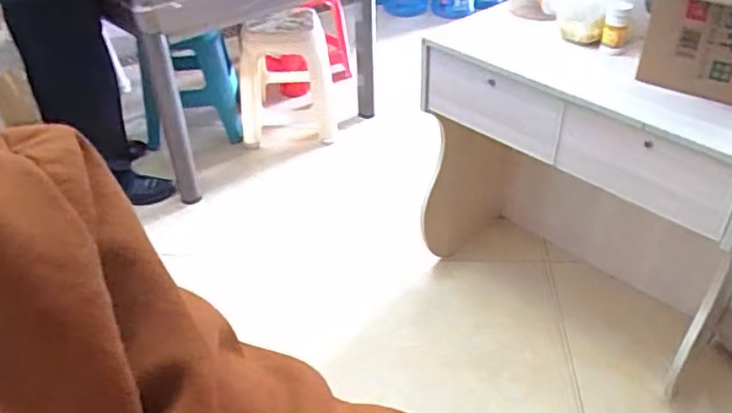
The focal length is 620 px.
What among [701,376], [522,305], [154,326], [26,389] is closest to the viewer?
[26,389]

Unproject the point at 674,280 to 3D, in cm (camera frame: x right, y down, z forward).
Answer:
(93.0, 22.4, 174.6)

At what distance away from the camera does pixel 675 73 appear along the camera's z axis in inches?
47.95

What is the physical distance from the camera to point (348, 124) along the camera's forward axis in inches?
98.43

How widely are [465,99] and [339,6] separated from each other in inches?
58.14

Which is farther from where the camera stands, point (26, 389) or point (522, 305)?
point (522, 305)

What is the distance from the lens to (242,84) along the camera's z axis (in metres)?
2.472

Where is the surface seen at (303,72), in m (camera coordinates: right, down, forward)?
(-0.249, -0.565, 2.630)

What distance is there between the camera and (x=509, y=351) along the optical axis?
1737mm

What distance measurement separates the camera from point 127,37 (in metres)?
2.146

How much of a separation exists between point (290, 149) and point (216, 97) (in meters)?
0.327

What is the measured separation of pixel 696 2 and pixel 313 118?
64.27 inches

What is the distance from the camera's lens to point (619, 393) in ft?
5.201

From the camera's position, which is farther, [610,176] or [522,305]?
[522,305]

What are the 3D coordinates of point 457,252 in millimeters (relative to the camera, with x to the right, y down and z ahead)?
(306, 148, 1991)

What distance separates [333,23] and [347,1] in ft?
0.393

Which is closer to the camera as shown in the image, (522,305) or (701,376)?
(701,376)

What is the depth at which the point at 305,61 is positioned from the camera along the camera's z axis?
99.12 inches

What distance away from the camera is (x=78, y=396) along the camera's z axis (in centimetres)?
16.7

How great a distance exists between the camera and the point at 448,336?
1.819 metres

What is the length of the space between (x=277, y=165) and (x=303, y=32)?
0.531m

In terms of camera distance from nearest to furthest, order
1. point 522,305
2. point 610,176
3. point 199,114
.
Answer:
point 610,176, point 522,305, point 199,114

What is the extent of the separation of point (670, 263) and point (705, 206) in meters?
0.703
